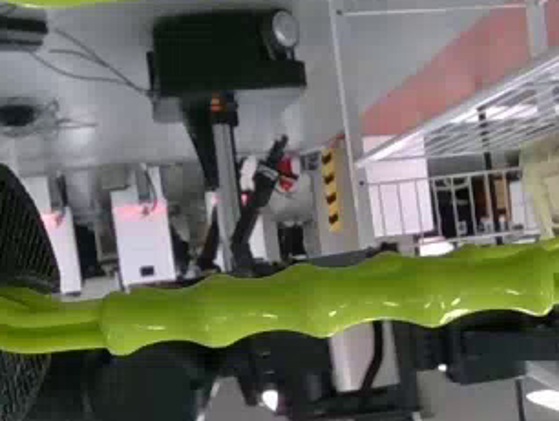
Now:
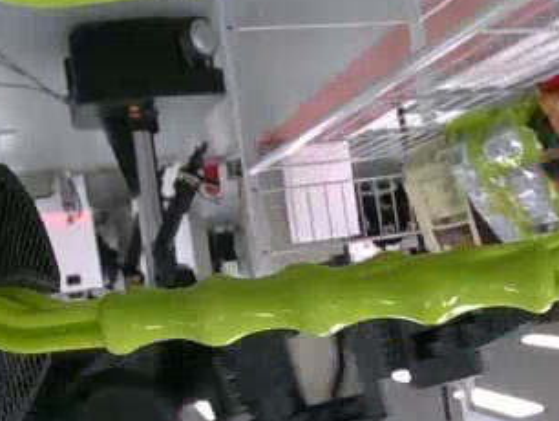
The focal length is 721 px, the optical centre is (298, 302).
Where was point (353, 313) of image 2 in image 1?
moved
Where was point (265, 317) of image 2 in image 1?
moved
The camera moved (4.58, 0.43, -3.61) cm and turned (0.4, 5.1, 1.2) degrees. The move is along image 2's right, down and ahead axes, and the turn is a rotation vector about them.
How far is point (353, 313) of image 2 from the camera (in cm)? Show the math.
Same point in image 1: it moved, so can't triangulate
Depth: about 16.0 cm
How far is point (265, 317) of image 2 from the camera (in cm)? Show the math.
Same point in image 1: it moved, so can't triangulate
Depth: about 16.2 cm
